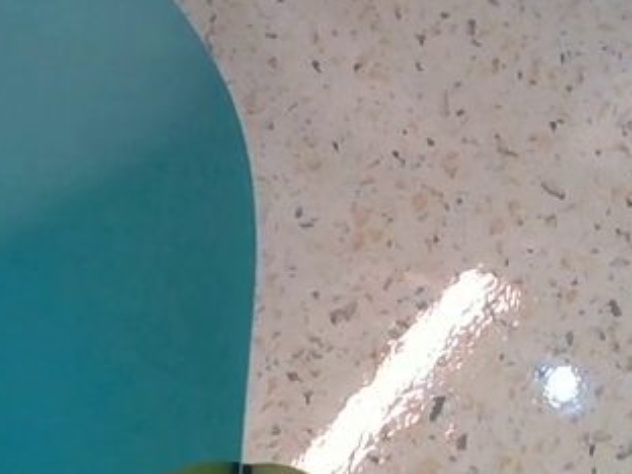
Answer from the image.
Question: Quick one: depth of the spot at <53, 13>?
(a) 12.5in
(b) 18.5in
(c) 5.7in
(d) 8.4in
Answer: c

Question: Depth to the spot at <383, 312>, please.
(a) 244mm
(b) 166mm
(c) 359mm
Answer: b

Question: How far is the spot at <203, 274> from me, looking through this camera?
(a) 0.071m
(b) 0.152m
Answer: b

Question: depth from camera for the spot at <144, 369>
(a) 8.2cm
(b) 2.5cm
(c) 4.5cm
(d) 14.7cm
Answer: d

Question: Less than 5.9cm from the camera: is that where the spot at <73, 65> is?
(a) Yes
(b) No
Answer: b

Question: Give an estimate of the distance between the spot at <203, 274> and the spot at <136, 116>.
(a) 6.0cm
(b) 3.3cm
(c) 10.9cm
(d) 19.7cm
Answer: b

